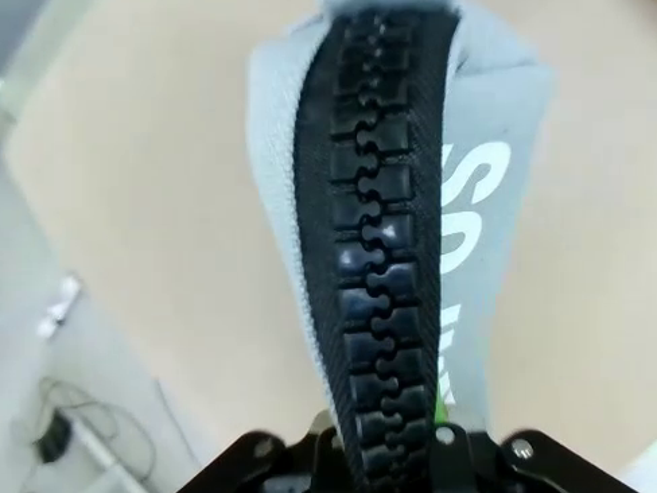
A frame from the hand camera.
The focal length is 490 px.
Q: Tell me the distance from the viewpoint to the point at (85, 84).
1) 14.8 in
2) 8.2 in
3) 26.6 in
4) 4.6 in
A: 1)
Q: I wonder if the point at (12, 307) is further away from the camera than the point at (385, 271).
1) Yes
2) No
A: 1)
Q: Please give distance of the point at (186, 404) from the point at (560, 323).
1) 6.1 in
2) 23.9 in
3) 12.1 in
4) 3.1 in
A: 3)
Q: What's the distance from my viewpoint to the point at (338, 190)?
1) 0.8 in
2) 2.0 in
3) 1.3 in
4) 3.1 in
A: 4)
